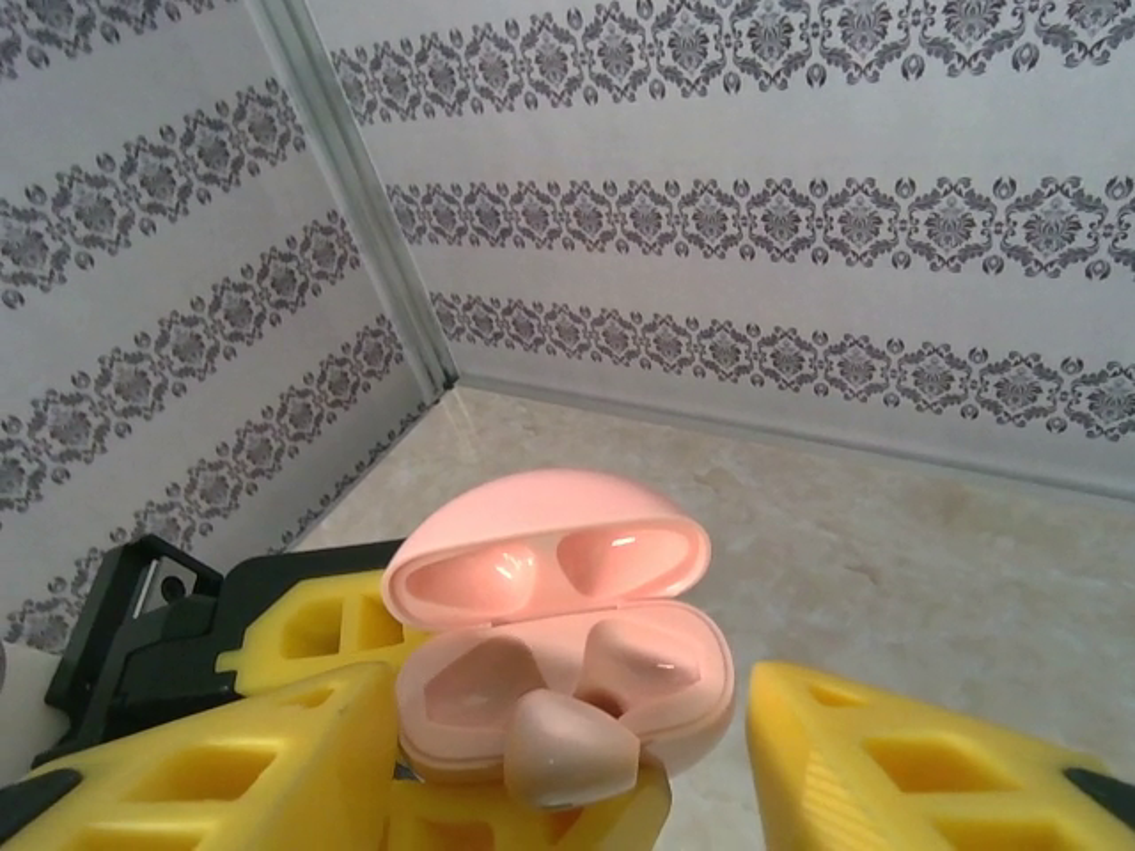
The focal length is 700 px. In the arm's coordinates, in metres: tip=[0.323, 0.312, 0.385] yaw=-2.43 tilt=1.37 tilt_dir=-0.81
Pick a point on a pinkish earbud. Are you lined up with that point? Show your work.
Pinkish earbud: pixel (571, 747)
Where the gripper would land if lowered vertically: (572, 696)
Gap right in the picture ≈ 0.000 m
Gap up in the picture ≈ -0.006 m
Picture right, in the arm's axes = (cos(yaw), sin(yaw)) = (cos(-2.43), sin(-2.43)) = (-0.757, -0.653)
Picture up, in the arm's axes = (-sin(yaw), cos(yaw)) = (0.653, -0.757)
Move = gap right × picture right + gap up × picture up = 0.000 × (-0.757, -0.653) + (-0.006) × (0.653, -0.757) = (-0.004, 0.005) m
New position = tip + move = (0.323, 0.312) + (-0.004, 0.005) = (0.319, 0.317) m
Length of the move = √((-0.004)² + 0.005²) = 0.006 m
Lined up (within 0.02 m)? 0.006 < 0.02, so yes
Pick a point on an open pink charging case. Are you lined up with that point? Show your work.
Open pink charging case: pixel (534, 534)
Where the gripper would land if lowered vertically: (572, 696)
Gap right in the picture ≈ -0.001 m
Gap up in the picture ≈ 0.016 m
Picture right, in the arm's axes = (cos(yaw), sin(yaw)) = (cos(-2.43), sin(-2.43)) = (-0.757, -0.653)
Picture up, in the arm's axes = (-sin(yaw), cos(yaw)) = (0.653, -0.757)
Move = gap right × picture right + gap up × picture up = -0.001 × (-0.757, -0.653) + 0.016 × (0.653, -0.757) = (0.011, -0.011) m
New position = tip + move = (0.323, 0.312) + (0.011, -0.011) = (0.334, 0.301) m
Length of the move = √(0.011² + (-0.011)²) = 0.016 m
Lined up (within 0.02 m)? 0.016 < 0.02, so yes
